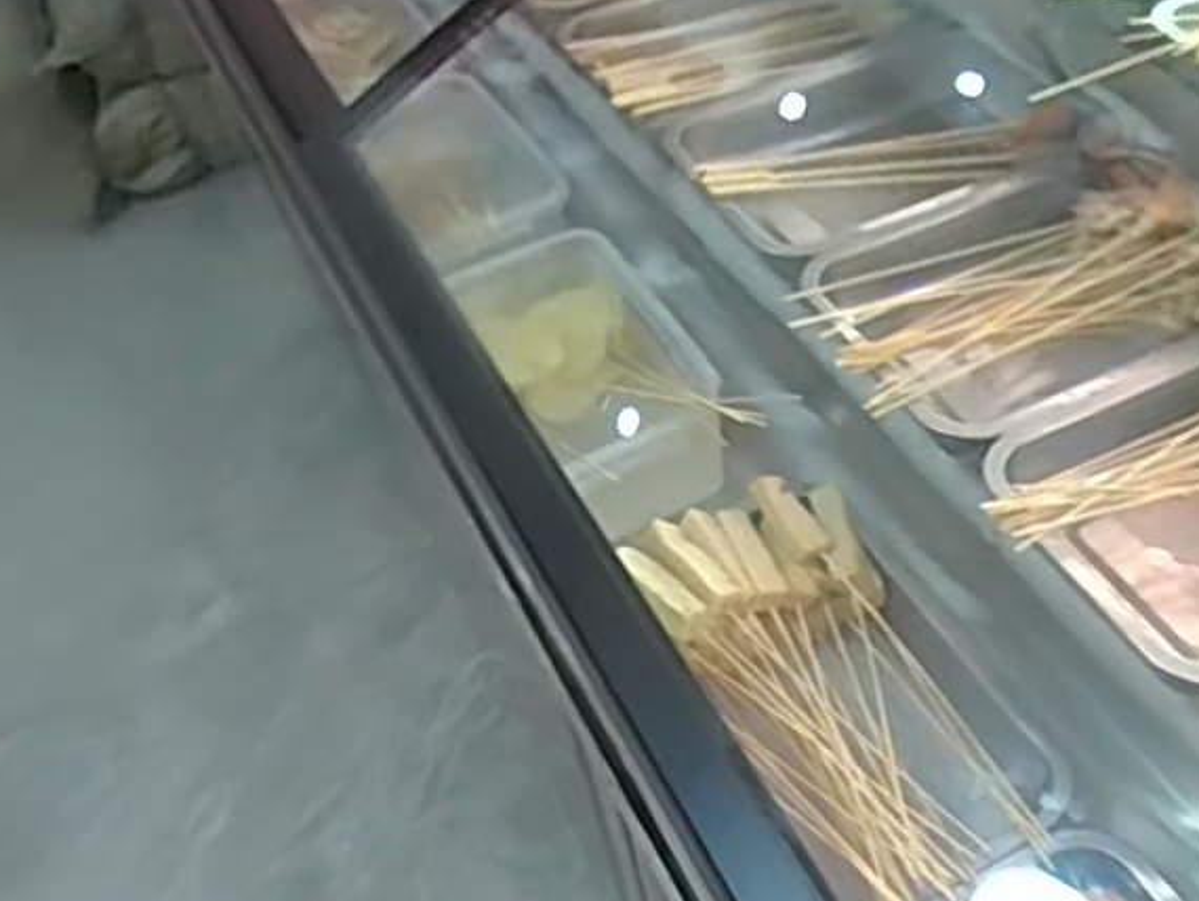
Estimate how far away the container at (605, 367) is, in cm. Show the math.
Endpoints: (523, 244), (694, 506)
Physical size ≈ 23.6 cm
Size in the image = √((694 − 523)² + (506 − 244)²) = 313 px
Focal length ≈ 1250 px
Distance from the camera = focal length × physical size / size in the image = 1250 × 23.6 / 313 = 94.2 cm
